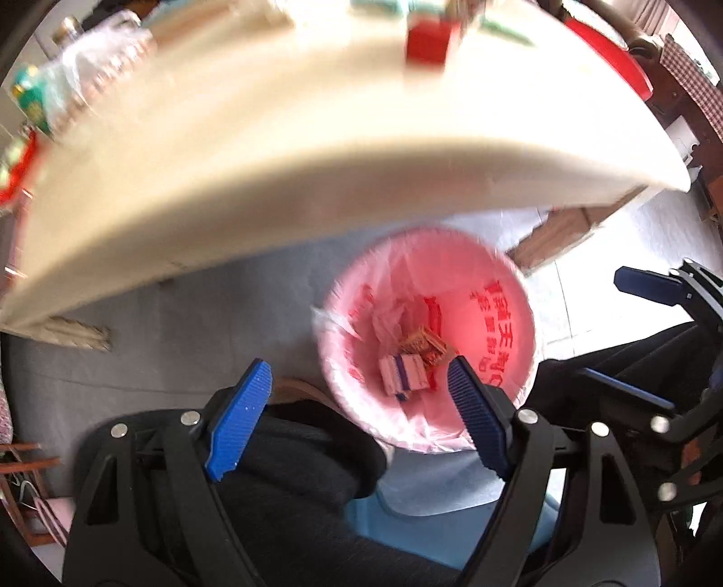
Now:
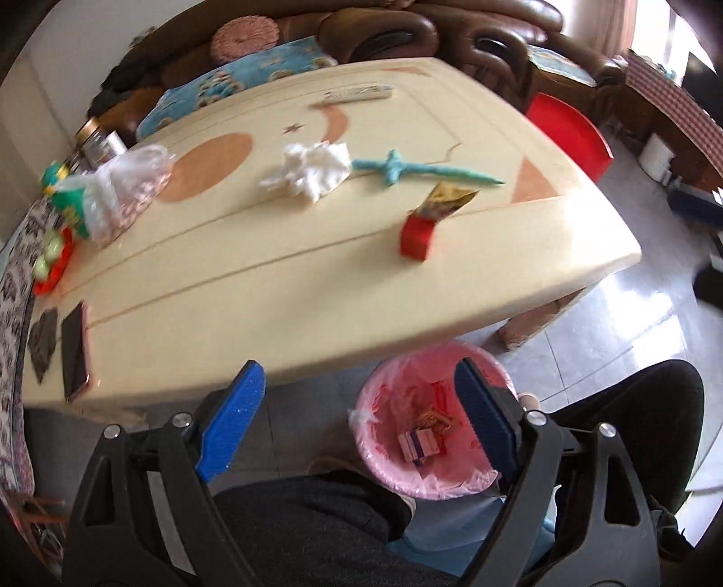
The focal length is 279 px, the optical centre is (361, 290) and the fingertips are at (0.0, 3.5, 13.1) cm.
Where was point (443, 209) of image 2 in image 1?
[470, 2]
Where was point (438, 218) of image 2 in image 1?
[462, 18]
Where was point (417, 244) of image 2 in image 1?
[430, 41]
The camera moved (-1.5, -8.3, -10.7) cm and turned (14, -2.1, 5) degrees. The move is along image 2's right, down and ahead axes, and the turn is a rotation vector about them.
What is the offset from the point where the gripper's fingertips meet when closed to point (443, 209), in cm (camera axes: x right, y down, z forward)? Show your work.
In image 1: (470, 2)
Lens distortion: too large to triangulate
Depth ≈ 22.4 cm
Right of the camera ≈ 7.0 cm
Down from the camera ≈ -6.9 cm
From the fingertips = (right, down, depth) - fingertips = (7.0, -6.9, 22.4) - (0.0, 3.5, 13.1) = (7.0, -10.4, 9.3) cm
Is that point where the fingertips would close? no
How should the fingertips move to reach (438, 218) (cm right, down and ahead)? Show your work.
In image 1: (462, 18)
Lens distortion: too large to triangulate
Depth ≈ 24.7 cm
Right of the camera ≈ 7.2 cm
Down from the camera ≈ -6.7 cm
From the fingertips = (right, down, depth) - fingertips = (7.2, -6.7, 24.7) - (0.0, 3.5, 13.1) = (7.2, -10.2, 11.6) cm
Is that point where the fingertips would close? no
